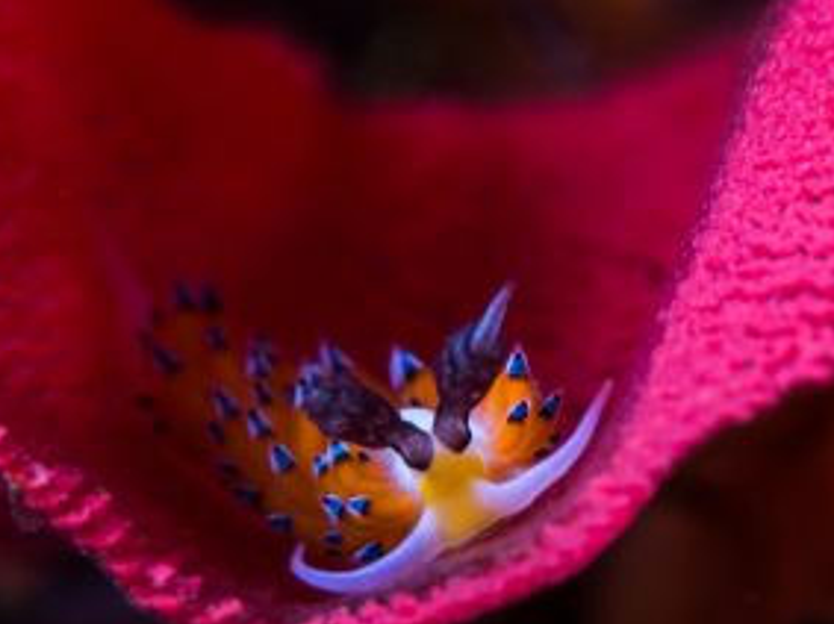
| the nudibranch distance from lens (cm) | 3.1 |
